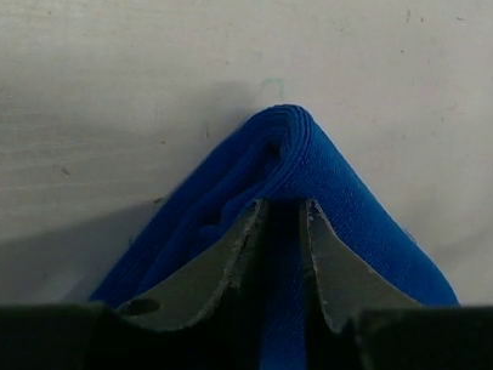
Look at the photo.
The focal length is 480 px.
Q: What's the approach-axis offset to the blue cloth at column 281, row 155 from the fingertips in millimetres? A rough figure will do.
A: 22 mm
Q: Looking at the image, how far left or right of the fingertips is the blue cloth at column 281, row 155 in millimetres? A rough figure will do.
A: left by 2 mm
